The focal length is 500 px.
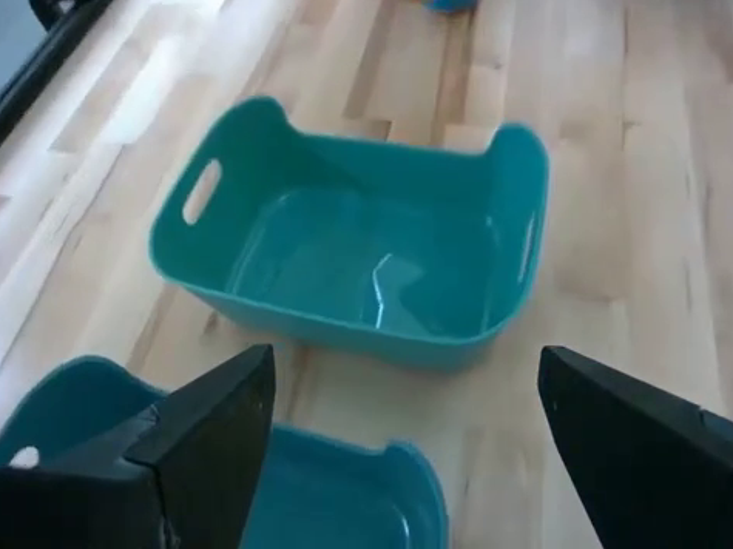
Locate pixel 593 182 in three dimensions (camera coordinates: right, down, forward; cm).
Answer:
(16.0, -6.5, 35.3)

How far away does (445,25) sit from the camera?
1.527ft

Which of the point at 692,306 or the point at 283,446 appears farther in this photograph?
the point at 692,306

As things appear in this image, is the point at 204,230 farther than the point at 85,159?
No

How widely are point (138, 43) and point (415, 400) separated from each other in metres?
0.47

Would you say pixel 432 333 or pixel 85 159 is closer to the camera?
pixel 432 333

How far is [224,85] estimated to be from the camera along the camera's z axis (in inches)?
18.18

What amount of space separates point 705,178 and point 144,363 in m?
0.40

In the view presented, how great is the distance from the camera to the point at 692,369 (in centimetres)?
27.8

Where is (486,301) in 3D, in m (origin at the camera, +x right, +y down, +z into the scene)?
(0.075, 0.017, 0.312)

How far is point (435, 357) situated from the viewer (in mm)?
248

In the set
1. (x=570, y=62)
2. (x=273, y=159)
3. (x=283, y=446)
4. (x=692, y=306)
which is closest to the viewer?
(x=283, y=446)

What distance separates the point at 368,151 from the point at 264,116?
0.07 metres

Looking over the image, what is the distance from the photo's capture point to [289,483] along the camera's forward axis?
0.27 m

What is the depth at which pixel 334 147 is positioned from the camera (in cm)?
32.8

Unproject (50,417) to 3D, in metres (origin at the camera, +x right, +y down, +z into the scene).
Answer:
(-0.156, 0.070, 0.243)

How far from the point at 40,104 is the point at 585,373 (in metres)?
0.56

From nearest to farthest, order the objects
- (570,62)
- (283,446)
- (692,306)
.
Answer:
1. (283,446)
2. (692,306)
3. (570,62)

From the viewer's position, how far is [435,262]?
0.33 meters

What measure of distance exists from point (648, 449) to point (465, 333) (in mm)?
231

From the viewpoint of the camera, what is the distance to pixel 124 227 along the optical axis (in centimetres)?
38.8

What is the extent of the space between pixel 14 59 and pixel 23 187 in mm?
2170

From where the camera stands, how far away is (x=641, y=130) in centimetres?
37.2
